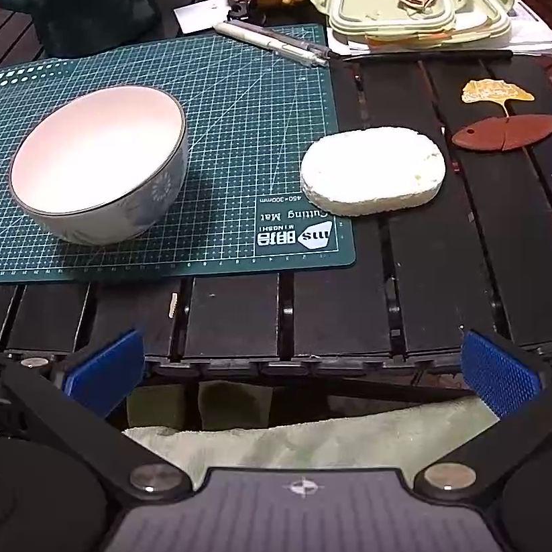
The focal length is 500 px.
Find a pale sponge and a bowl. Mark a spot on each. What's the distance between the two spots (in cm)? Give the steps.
Pale sponge: pixel (368, 172), depth ≈ 31.6 cm
Bowl: pixel (103, 166), depth ≈ 29.5 cm
Offset across the image ≈ 16.6 cm
Depth offset = 31.6 − 29.5 = 2.1 cm
Total distance = √(offset across the image² + depth offset²) = √(16.6² + 2.1²) = 16.7 cm
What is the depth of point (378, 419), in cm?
24.3
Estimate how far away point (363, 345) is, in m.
0.256
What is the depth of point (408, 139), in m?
0.334
